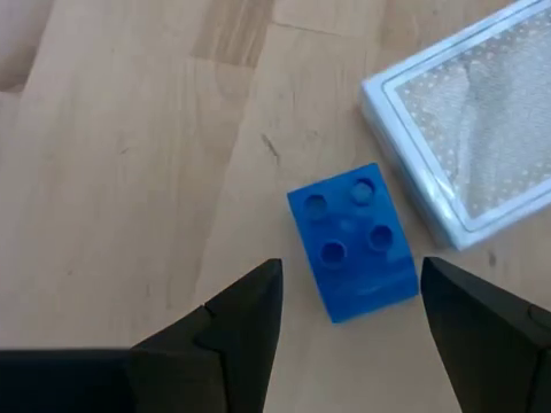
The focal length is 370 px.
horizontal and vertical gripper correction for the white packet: right 0.058 m, up 0.042 m
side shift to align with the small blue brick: right 0.002 m
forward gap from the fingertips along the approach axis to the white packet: 0.031 m
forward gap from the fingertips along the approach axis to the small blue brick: 0.012 m
